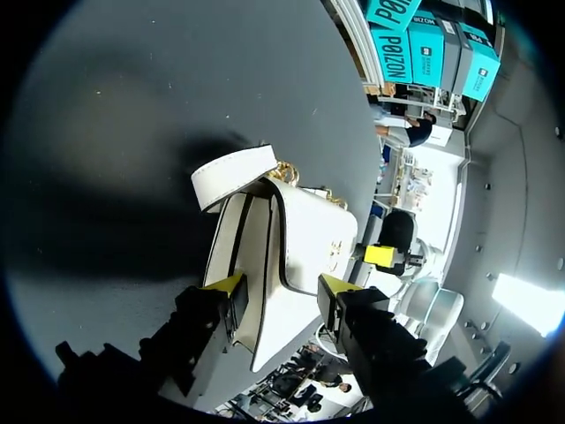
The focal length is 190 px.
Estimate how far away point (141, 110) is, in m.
0.065
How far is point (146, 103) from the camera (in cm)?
6.5
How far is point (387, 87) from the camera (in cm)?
69.4
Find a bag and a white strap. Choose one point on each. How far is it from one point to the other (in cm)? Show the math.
Bag: at (300, 238), depth: about 11.0 cm
White strap: at (230, 174), depth: about 8.7 cm
Offset across the image: about 5.0 cm
Depth offset = 11.0 - 8.7 = 2.3 cm
Distance = sqrt(offset across the image^2 + depth offset^2) = sqrt(5.0^2 + 2.3^2) = 5.5 cm
